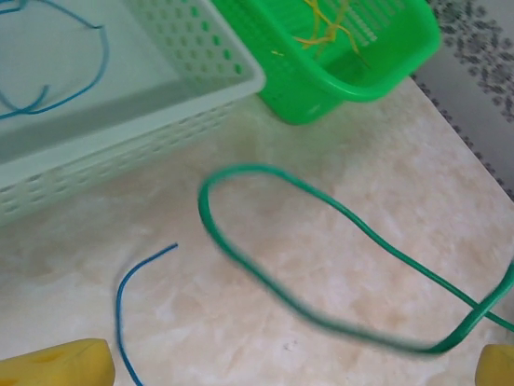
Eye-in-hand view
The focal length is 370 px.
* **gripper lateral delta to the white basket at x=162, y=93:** left: 0.12 meters
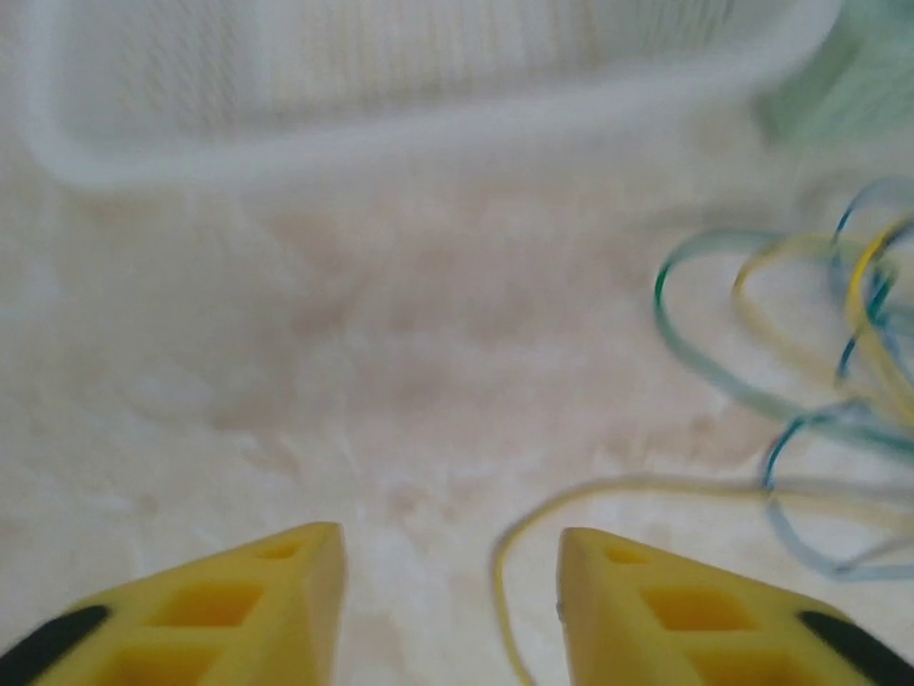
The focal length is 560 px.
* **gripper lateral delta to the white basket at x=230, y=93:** left: 0.11 meters
